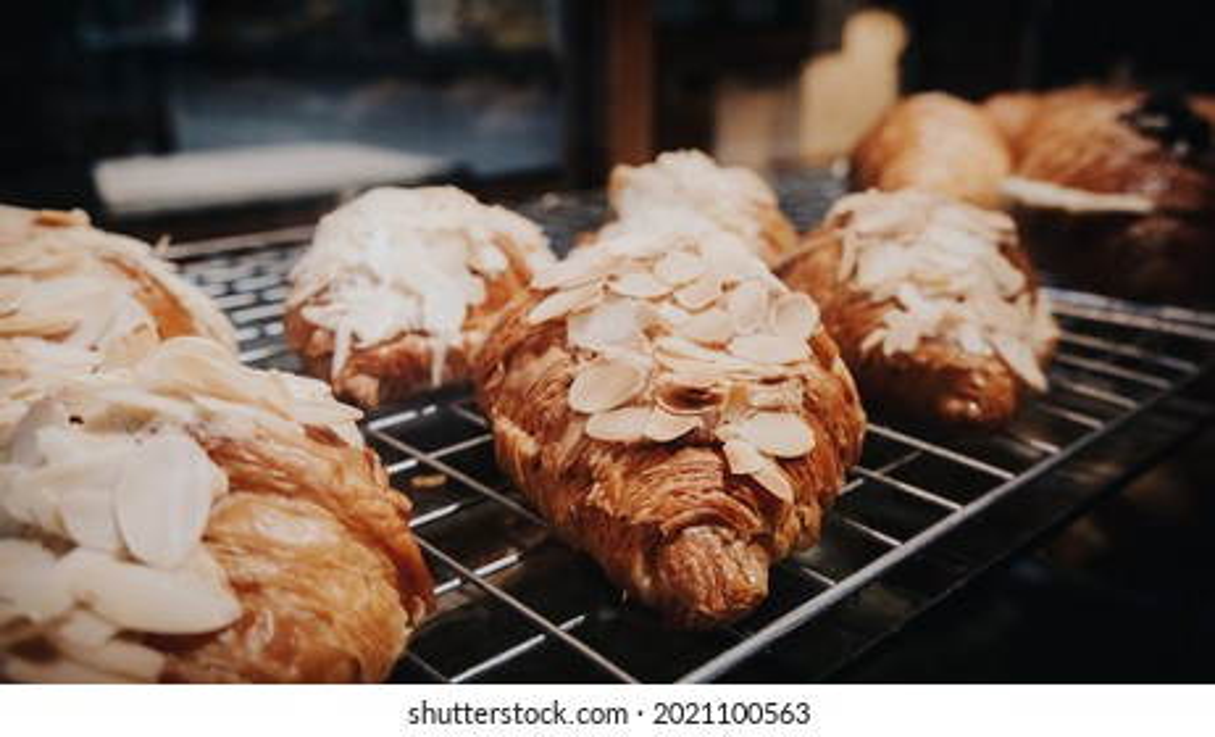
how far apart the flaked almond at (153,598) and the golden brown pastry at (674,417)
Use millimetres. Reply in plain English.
From the flaked almond at (153,598) to the golden brown pastry at (674,417) it is 102 millimetres.
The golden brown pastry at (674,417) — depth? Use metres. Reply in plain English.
The range from the camera to the golden brown pastry at (674,417) is 0.301 metres.
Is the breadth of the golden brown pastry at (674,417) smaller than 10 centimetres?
Yes.
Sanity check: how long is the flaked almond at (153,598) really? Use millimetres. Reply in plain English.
Based on the photo, the length of the flaked almond at (153,598) is estimated at 26 millimetres.
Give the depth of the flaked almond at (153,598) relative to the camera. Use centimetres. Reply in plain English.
The camera sees the flaked almond at (153,598) at a depth of 24.8 centimetres.
